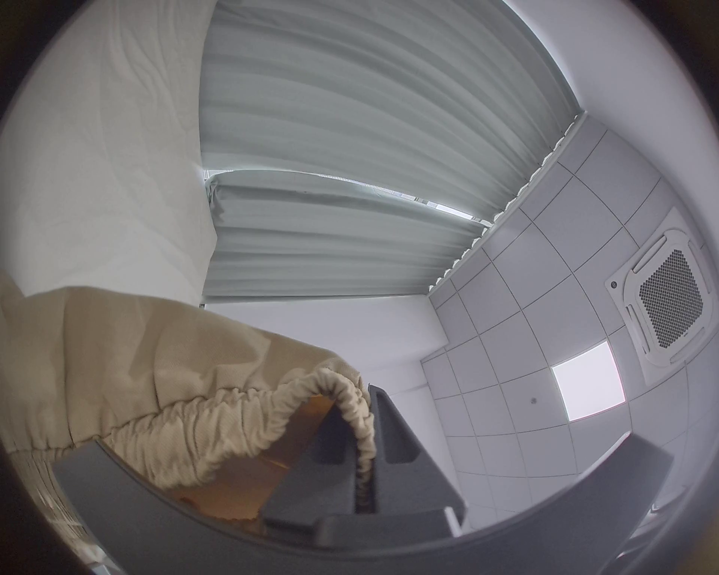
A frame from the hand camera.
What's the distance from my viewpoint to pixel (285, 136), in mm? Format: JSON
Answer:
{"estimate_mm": 844}
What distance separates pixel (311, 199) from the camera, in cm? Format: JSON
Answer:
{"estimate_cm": 119.6}
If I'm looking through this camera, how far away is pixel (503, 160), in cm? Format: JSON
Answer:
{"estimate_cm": 117.0}
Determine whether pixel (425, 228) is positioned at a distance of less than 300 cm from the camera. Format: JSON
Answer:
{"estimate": true}
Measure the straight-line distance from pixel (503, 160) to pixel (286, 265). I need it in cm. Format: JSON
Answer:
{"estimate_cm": 204.9}
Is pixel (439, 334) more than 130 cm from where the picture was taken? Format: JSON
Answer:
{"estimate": true}
